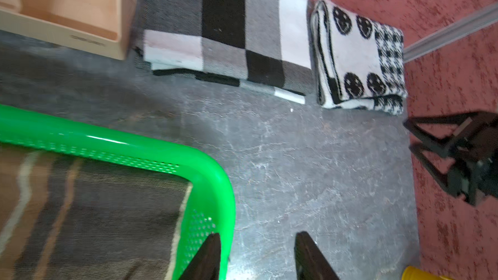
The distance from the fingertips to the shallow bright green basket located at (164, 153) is 5.2 inches.
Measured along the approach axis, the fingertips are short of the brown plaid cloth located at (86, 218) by 2.9 inches.
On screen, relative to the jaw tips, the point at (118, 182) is higher.
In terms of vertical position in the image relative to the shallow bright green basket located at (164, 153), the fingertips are further down.
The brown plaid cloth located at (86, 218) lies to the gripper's left.
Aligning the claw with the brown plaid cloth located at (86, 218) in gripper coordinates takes 7.0 inches left and 2.8 inches down.
